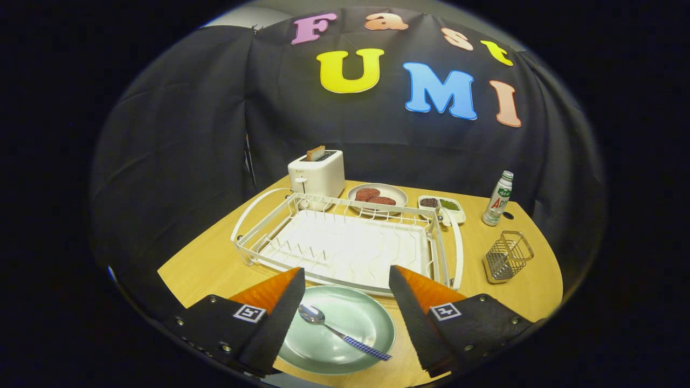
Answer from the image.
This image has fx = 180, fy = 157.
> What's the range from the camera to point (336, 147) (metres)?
0.802
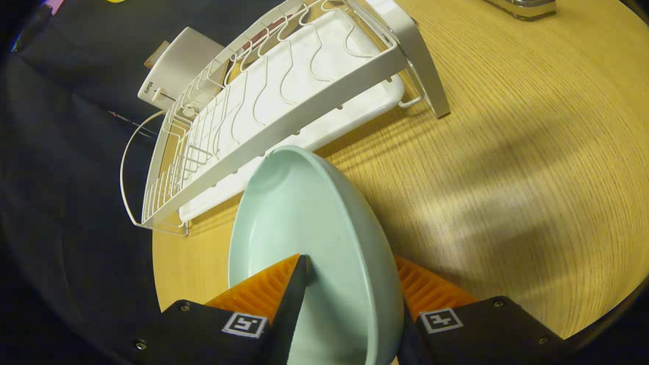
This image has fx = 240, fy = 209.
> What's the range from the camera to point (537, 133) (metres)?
0.099
